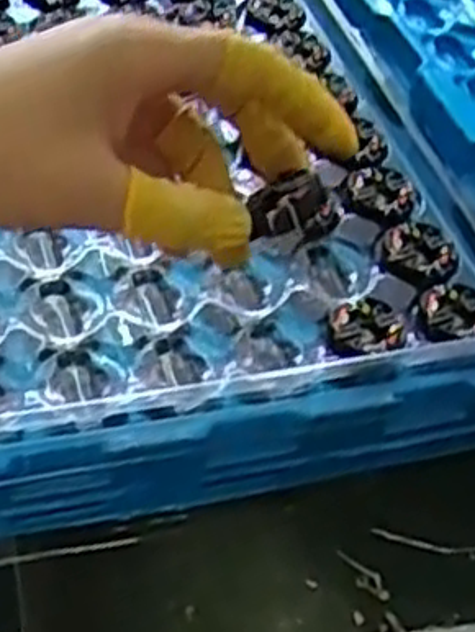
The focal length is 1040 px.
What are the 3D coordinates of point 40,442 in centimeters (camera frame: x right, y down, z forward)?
(-7.1, 4.6, 37.4)

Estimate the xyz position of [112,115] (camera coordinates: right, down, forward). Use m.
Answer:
(-0.037, -0.059, 0.305)

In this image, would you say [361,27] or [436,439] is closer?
[436,439]

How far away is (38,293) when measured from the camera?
0.430 metres

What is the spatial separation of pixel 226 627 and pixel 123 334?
0.120 meters

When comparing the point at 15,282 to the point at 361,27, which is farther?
the point at 361,27

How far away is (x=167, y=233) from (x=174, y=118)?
0.055 metres

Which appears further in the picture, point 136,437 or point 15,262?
point 15,262

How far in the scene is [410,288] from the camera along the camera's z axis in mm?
448

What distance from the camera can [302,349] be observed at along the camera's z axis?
427 mm

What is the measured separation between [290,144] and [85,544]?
0.585ft

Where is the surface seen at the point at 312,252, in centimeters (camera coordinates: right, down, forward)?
(3.3, -2.8, 46.7)

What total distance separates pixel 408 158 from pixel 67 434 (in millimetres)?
224

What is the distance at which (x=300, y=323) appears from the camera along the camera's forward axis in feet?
1.427

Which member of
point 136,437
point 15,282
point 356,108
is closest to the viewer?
point 136,437

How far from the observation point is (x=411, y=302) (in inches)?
17.43

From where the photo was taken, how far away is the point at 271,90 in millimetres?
315

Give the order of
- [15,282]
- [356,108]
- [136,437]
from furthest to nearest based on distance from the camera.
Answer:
[356,108]
[15,282]
[136,437]

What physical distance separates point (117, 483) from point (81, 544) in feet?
0.120

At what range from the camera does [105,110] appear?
0.301m

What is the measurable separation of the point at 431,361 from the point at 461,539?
0.082 meters

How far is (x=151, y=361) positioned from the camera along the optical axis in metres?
0.419

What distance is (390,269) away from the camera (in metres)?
0.455
